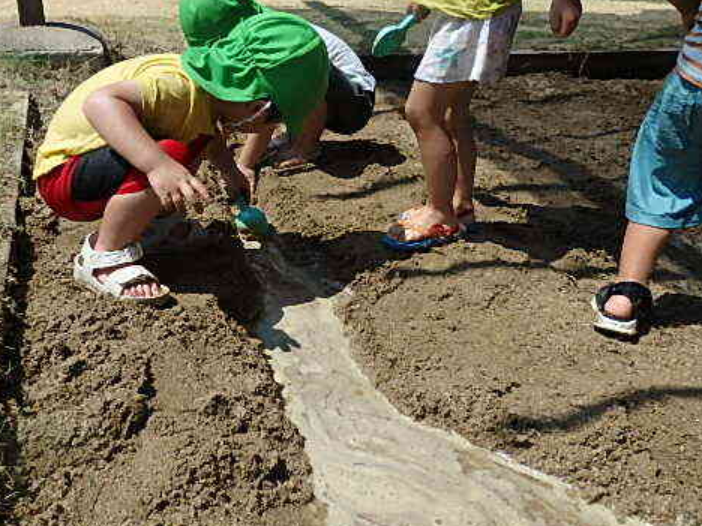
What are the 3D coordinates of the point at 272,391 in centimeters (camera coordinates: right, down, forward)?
(-22, 36, 220)

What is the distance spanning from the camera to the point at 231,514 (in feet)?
5.75

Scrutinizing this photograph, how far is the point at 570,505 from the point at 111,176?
5.00 ft

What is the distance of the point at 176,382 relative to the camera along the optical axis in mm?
2091

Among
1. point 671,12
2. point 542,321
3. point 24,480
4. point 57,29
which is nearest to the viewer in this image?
point 24,480

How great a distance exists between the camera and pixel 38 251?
261 cm

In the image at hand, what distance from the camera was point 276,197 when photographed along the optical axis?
3.43m

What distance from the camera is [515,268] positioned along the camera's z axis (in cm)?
280

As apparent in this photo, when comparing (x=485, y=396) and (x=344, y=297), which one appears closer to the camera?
(x=485, y=396)

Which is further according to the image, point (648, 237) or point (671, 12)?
point (671, 12)

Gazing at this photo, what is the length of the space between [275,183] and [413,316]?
1.24 m

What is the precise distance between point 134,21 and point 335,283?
355 centimetres

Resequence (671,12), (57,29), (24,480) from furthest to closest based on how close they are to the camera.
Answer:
1. (671,12)
2. (57,29)
3. (24,480)

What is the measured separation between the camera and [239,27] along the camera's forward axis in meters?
2.28

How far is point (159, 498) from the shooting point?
5.70 feet

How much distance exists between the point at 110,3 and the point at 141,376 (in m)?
5.68

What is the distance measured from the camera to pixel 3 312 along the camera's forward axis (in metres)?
2.15

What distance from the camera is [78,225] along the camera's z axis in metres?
2.80

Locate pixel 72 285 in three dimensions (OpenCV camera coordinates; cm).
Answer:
(-85, 7, 240)

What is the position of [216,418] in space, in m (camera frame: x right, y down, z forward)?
(-0.34, 0.39, 1.99)

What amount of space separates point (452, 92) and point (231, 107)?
80cm

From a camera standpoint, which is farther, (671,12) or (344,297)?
(671,12)

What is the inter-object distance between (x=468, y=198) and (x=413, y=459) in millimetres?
1271
